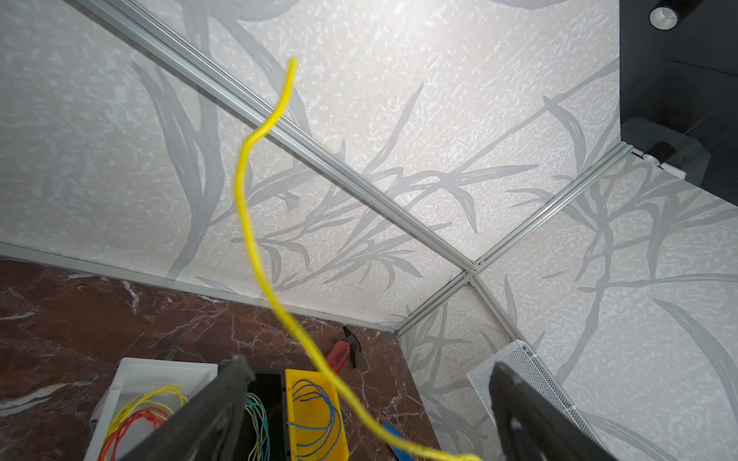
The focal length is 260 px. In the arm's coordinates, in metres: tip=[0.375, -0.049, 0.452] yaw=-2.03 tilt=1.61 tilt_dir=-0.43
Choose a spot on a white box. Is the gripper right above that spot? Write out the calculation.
White box: at (142, 375)
Going straight down, the gripper lands: below the picture
Offset right in the picture: about -0.071 m
Offset up in the picture: about 0.182 m
Picture right, in the arm's axes = (cos(yaw), sin(yaw)) = (cos(-2.03), sin(-2.03)) = (-0.443, -0.896)
Picture up, in the arm's axes = (-sin(yaw), cos(yaw)) = (0.896, -0.443)
Move = offset right * picture right + offset up * picture up = -0.071 * (-0.443, -0.896) + 0.182 * (0.896, -0.443) = (0.195, -0.017) m
Goal = tip + move = (0.375, -0.049) + (0.195, -0.017) = (0.570, -0.066) m
Distance to move = sqrt(0.195^2 + (-0.017)^2) = 0.196 m
Lined up (within 0.02 m)? 0.196 >= 0.02, so no
